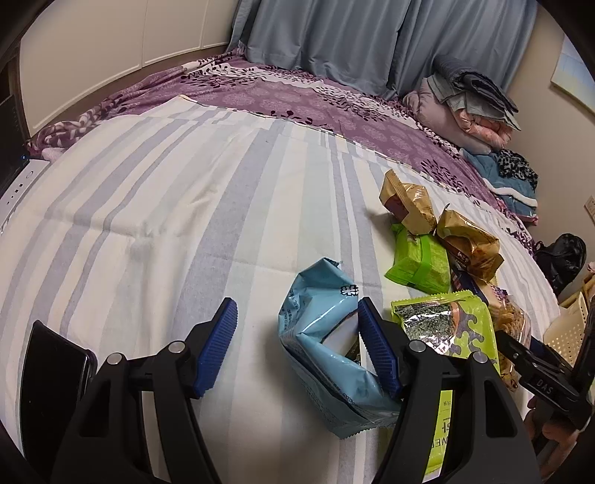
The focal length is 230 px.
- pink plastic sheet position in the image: Can't see any pink plastic sheet.
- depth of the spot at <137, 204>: 18.1 cm.
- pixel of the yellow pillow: Can't see any yellow pillow.
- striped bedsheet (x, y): <185, 208>
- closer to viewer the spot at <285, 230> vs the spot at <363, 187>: The spot at <285, 230>.
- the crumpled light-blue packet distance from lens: 9.1 cm.
